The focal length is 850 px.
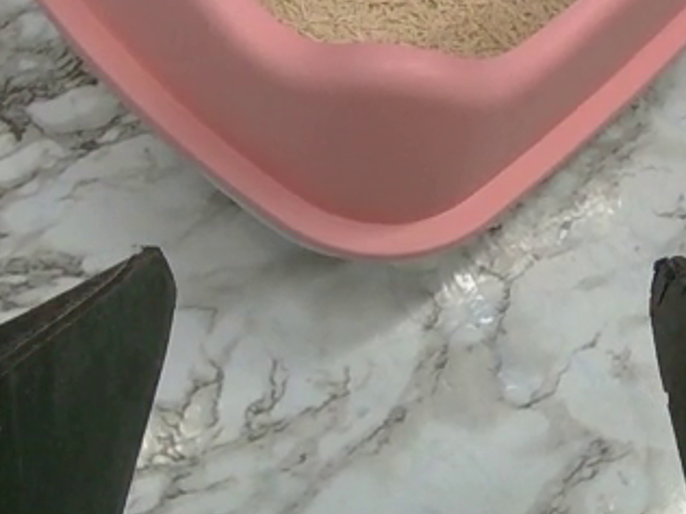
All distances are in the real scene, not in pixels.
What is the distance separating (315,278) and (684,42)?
200mm

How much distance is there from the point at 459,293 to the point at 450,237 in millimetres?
89

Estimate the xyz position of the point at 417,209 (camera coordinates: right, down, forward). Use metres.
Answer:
(0.028, -0.018, 0.315)

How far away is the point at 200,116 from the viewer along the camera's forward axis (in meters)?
0.317

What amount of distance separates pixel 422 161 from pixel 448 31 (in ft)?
0.523

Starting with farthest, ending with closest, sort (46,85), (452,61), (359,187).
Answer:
1. (46,85)
2. (359,187)
3. (452,61)

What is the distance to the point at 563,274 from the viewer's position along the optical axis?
413mm

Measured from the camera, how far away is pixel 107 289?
0.426 ft

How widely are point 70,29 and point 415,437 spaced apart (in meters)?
0.223

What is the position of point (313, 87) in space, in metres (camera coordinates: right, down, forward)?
(-0.009, -0.053, 0.266)

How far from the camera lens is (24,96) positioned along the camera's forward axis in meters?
0.414

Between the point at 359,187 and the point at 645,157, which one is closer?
the point at 359,187

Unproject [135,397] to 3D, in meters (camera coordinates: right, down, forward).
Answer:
(-0.032, 0.022, 0.141)

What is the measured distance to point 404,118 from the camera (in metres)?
0.267

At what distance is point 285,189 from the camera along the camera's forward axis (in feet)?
1.036

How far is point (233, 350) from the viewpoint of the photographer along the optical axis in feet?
1.283

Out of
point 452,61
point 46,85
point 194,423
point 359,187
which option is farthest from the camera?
point 46,85

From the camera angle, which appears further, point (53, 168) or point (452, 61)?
point (53, 168)

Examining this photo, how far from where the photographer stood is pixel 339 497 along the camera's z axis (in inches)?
14.91

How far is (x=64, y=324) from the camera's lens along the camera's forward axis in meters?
0.115

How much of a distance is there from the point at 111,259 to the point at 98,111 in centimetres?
7.3

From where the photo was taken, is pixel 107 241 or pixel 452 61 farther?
pixel 107 241
